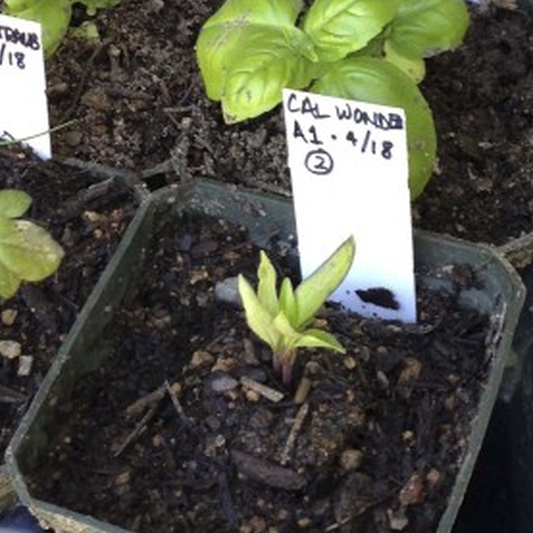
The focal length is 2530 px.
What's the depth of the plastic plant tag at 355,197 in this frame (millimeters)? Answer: The camera is 503 millimeters from the plastic plant tag at 355,197.
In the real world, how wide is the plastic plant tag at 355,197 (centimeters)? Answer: About 2.3 centimeters, judging by the image.
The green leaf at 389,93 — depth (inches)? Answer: Looks like 20.0 inches.
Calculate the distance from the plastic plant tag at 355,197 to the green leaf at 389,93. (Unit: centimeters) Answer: I'd say 2.2 centimeters.
